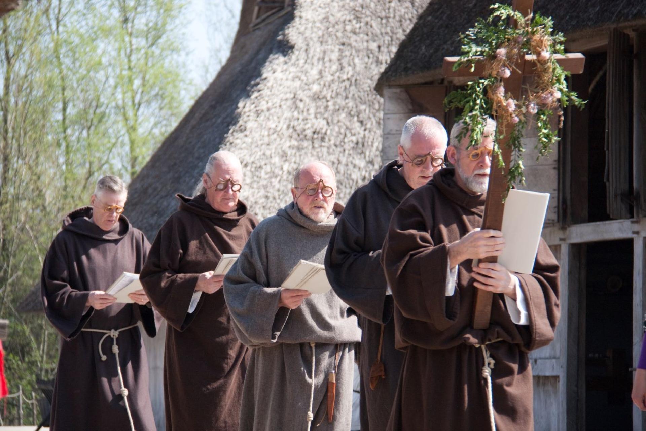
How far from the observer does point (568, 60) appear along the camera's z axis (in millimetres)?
6314

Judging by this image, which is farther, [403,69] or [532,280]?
[403,69]

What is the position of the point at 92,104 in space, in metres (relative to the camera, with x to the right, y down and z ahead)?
(-5.23, -2.52, 40.71)

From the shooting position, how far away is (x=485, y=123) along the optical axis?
20.4 feet

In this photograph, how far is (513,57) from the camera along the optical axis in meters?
6.07

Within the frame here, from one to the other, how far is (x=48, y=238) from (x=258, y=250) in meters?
28.8

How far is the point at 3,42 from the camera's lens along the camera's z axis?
3551 cm

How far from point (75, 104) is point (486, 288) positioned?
34.4m

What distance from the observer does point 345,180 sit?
66.3ft

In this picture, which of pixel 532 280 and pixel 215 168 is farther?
pixel 215 168

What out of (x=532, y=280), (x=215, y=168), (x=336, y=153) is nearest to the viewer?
(x=532, y=280)

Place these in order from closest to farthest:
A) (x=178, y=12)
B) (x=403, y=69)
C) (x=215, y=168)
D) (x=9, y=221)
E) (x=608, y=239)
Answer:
(x=215, y=168), (x=608, y=239), (x=403, y=69), (x=9, y=221), (x=178, y=12)

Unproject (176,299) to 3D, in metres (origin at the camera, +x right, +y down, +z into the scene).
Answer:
(-0.85, 0.49, 10.43)

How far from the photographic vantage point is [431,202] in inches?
271

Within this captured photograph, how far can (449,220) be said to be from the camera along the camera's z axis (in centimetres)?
686

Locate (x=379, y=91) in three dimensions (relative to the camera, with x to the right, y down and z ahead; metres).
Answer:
(0.52, -1.15, 16.66)

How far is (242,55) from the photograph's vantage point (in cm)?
2790

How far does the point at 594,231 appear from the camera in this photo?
13.2 m

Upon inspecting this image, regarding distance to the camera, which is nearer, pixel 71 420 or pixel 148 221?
pixel 71 420

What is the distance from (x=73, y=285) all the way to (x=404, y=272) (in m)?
5.92

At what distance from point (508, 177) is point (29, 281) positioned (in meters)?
32.1

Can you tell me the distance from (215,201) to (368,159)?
986 centimetres

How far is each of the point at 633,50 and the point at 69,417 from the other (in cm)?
483
